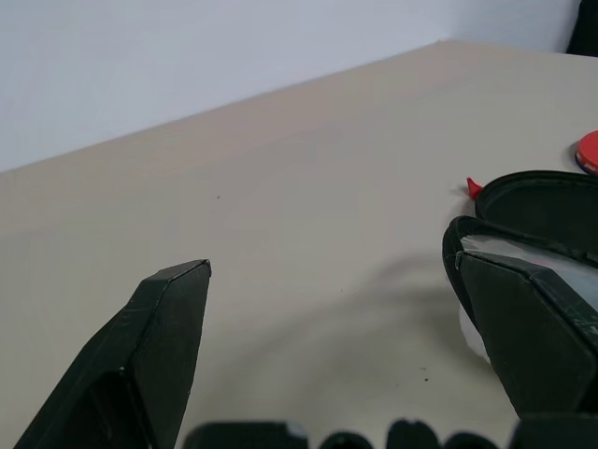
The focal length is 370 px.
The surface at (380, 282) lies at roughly 247 mm from the camera.
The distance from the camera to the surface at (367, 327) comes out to 219 mm.
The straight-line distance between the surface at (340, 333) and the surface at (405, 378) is 43 mm.
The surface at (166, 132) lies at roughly 503 mm from the camera.
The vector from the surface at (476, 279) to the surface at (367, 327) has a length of 132 mm.
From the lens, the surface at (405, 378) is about 191 mm away.
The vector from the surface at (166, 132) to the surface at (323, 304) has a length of 376 mm.
